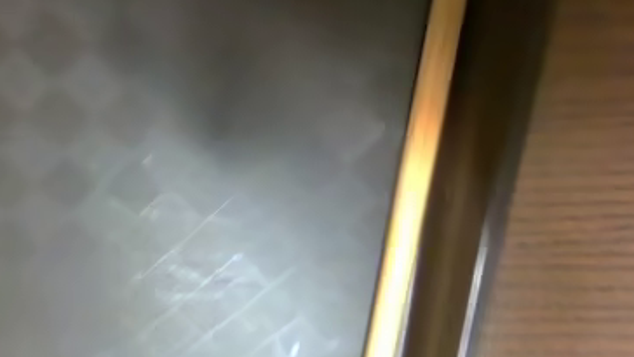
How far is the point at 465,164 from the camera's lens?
14.4 cm

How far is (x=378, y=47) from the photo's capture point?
5.29 inches

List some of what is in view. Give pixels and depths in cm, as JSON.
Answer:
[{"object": "chopstick", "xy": [415, 227], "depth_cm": 14.8}]

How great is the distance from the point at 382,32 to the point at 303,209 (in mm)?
47

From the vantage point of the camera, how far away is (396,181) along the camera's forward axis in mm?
144

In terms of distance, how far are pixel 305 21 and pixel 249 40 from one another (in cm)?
1.4

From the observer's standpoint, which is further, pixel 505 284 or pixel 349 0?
pixel 505 284

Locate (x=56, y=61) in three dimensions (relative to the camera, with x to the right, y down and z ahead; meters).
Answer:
(-0.063, -0.028, 0.134)

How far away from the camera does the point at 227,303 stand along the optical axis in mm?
155

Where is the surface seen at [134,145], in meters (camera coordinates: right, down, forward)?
(-0.046, -0.008, 0.141)

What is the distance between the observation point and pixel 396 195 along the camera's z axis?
0.477 feet

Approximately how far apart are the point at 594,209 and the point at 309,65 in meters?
0.081

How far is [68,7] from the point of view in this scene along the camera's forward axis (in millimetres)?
130

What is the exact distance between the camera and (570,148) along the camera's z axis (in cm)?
14.3

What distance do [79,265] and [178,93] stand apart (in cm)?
5.7

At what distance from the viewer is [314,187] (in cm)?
14.4

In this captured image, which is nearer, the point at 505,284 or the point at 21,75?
the point at 21,75
